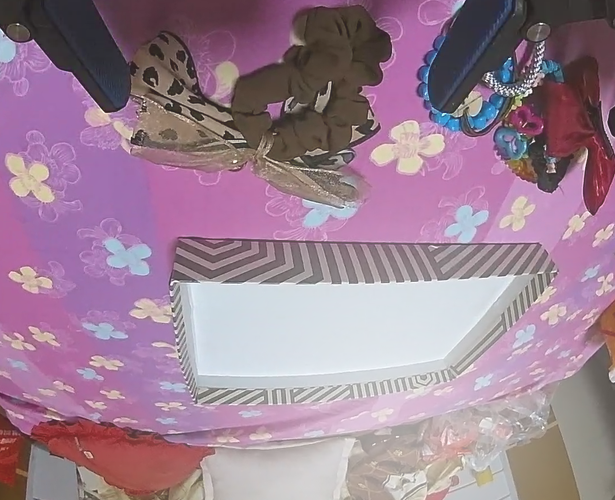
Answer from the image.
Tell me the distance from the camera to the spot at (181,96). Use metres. 0.132 m.
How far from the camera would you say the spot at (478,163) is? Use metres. 0.214 m.
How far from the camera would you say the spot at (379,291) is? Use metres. 0.298 m.
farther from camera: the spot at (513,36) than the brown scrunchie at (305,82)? Nope.
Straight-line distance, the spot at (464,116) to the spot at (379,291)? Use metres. 0.167 m.
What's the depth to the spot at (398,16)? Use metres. 0.139 m.
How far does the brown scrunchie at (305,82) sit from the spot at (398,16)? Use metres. 0.059 m.
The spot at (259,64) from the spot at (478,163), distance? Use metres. 0.156 m.
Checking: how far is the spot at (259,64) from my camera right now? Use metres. 0.149 m.
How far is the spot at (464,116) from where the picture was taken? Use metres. 0.174 m.
